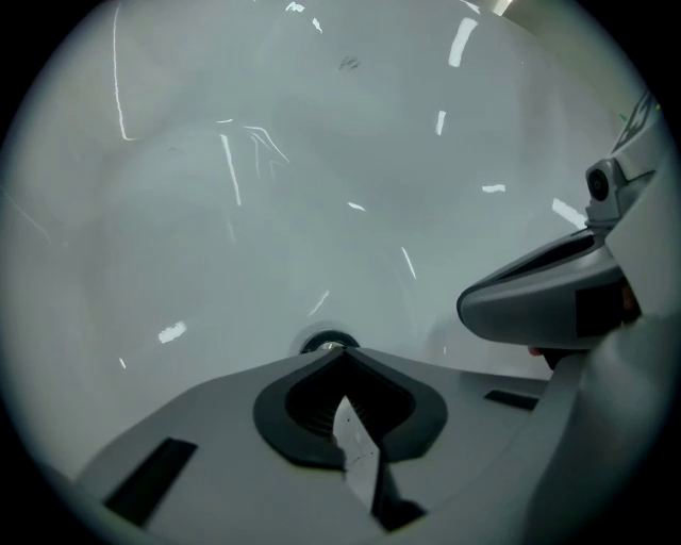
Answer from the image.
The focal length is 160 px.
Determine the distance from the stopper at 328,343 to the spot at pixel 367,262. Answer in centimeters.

10.8

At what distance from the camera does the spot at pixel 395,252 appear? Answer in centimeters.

21.2

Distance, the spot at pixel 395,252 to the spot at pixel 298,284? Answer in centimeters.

13.3

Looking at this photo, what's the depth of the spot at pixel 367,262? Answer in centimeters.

20.4

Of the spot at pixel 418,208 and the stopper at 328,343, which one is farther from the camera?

spot at pixel 418,208

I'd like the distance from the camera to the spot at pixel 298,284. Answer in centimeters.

17.0

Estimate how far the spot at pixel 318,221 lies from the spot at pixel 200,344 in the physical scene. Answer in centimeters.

19.3

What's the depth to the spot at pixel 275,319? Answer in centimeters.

14.8

